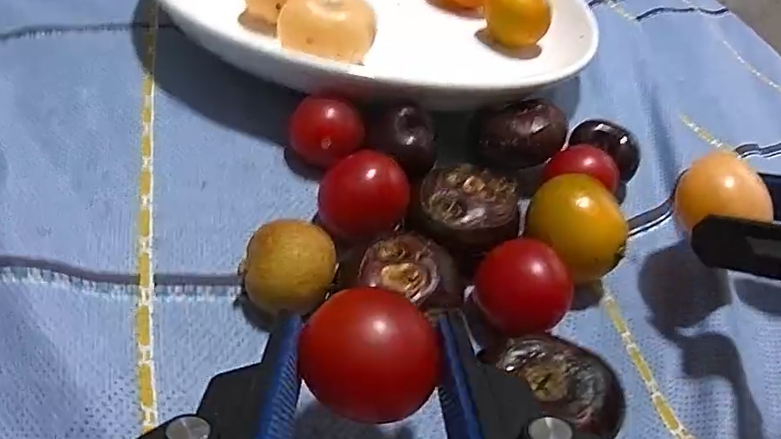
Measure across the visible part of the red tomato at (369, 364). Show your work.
True size ≈ 3.0 cm
Edge pixels: (369, 286), (369, 424)
Size in the image = 424 − 286 = 138 px
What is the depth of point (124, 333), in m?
0.149
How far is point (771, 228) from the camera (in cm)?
13.9
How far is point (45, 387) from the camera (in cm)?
13.0
